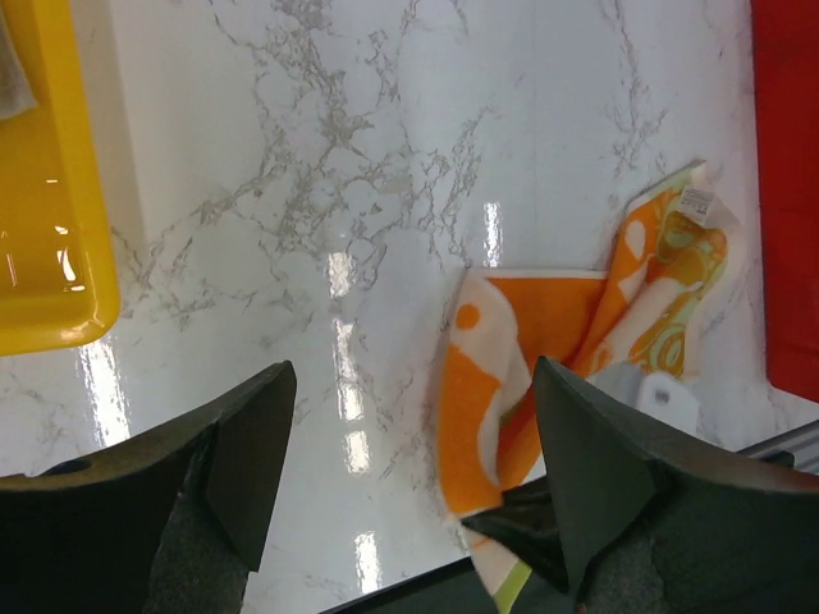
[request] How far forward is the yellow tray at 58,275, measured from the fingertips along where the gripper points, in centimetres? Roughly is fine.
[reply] 10 centimetres ahead.
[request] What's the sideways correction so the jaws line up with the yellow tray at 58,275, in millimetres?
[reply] Just about 182 millimetres left.
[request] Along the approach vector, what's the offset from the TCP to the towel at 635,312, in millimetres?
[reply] Estimated 181 millimetres.
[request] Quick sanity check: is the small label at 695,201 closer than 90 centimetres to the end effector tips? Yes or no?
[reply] Yes.
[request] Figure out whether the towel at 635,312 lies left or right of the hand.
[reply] From what I can see, right.
